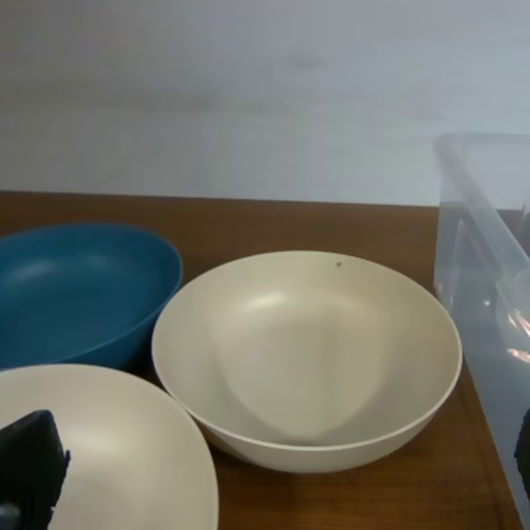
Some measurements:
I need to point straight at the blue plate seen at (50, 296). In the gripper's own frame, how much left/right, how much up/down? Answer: left: 8.7 inches and down: 5.5 inches
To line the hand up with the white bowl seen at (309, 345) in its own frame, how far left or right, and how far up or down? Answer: right: 0.4 inches and down: 5.8 inches
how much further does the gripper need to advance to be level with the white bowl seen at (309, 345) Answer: 9.3 inches
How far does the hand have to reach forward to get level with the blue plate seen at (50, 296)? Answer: 11.8 inches
